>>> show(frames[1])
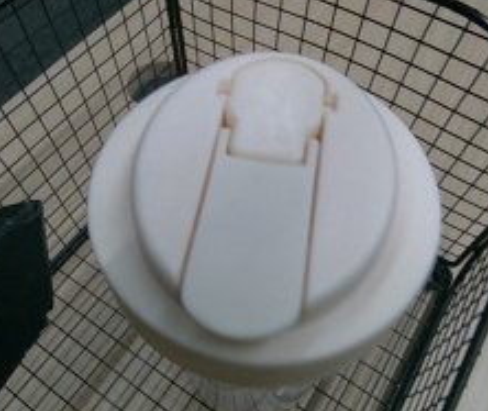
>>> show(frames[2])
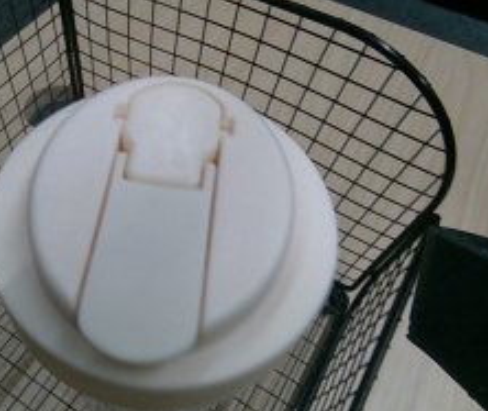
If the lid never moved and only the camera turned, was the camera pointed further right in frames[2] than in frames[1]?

Yes.

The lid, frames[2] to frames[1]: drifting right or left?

Right.

